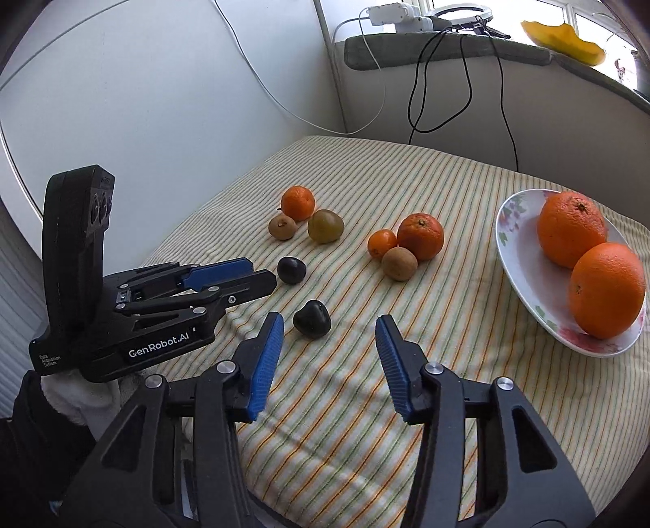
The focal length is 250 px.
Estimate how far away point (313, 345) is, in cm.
16.7
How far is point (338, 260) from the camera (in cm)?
22.0
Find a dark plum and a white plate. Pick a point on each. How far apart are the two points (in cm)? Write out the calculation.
Dark plum: pixel (291, 269), depth: about 20.3 cm
White plate: pixel (516, 260), depth: about 15.3 cm
Gap in the image plane: about 17.5 cm
Depth gap = 20.3 - 15.3 = 5.0 cm
Distance = sqrt(gap in the image plane^2 + depth gap^2) = sqrt(17.5^2 + 5.0^2) = 18.2 cm
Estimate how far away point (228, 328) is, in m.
0.19
